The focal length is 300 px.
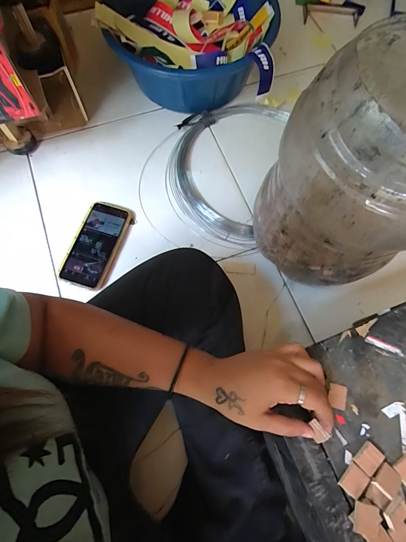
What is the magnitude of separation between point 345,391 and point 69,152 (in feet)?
2.198

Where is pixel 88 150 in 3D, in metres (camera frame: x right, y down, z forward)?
(-0.248, -0.262, 0.657)

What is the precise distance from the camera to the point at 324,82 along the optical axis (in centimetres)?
31.3

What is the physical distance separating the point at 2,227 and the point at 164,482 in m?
0.553

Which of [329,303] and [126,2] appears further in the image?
[126,2]

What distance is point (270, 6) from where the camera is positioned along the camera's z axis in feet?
2.083

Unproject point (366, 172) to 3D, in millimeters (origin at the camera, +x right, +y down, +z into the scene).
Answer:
(157, -94, 289)

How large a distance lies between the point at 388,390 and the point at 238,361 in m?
0.166

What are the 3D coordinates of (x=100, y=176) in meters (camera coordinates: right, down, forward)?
(-0.224, -0.207, 0.661)

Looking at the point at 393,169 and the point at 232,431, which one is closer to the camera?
the point at 393,169

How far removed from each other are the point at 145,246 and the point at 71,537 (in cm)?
45.6

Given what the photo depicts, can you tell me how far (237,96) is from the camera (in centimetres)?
72.3

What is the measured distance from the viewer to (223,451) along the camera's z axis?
16.01 inches

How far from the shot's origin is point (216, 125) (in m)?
0.692

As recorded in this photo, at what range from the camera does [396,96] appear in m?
0.430

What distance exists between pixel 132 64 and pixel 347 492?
70.7cm

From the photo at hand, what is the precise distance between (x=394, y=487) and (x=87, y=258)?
20.94 inches

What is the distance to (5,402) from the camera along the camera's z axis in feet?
0.642

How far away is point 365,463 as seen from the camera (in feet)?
0.967

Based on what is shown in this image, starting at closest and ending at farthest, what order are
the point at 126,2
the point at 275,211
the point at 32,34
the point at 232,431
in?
the point at 232,431
the point at 275,211
the point at 32,34
the point at 126,2

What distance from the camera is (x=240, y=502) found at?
0.396m

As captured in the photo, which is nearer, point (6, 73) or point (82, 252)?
point (6, 73)

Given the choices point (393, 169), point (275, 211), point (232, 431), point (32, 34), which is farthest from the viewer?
point (32, 34)
